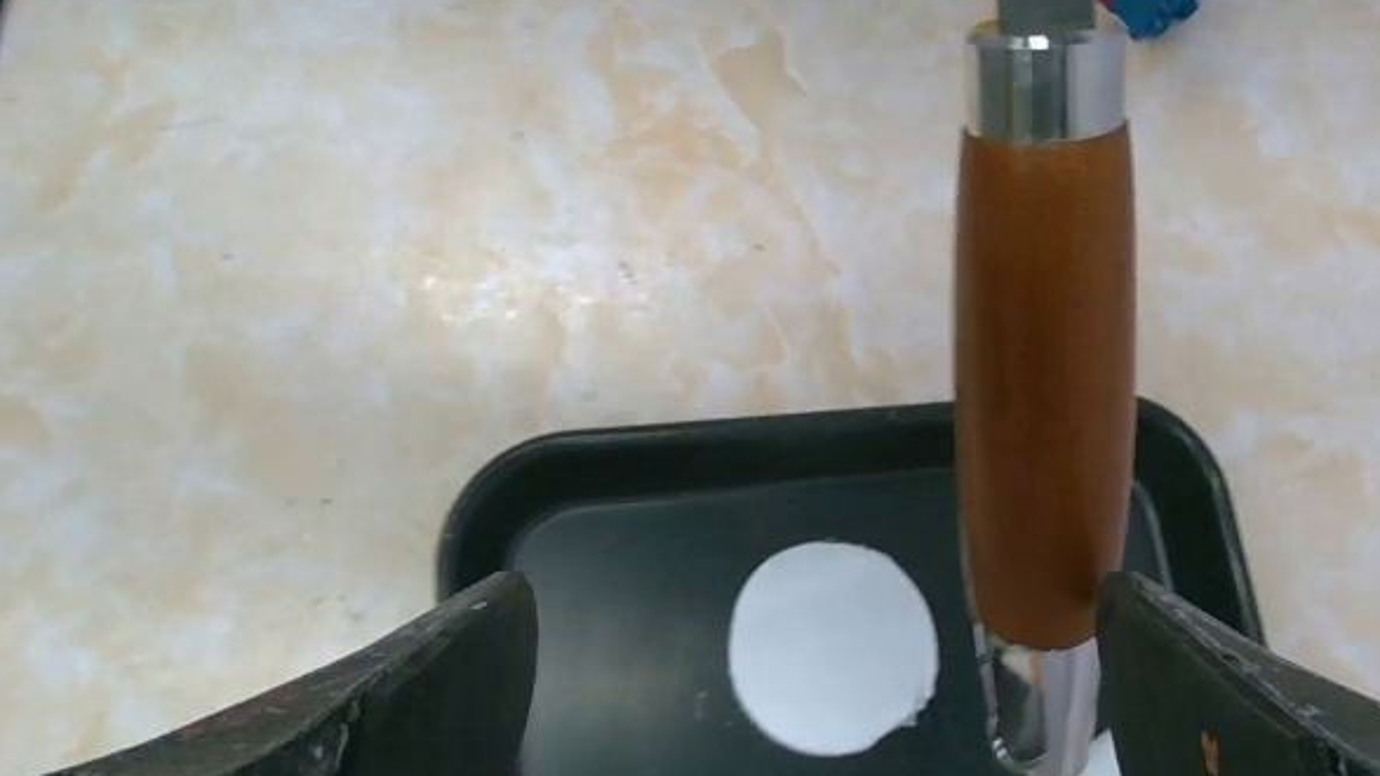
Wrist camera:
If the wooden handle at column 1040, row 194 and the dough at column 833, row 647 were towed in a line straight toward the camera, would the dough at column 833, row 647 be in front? No
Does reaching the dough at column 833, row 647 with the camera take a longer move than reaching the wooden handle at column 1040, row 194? Yes
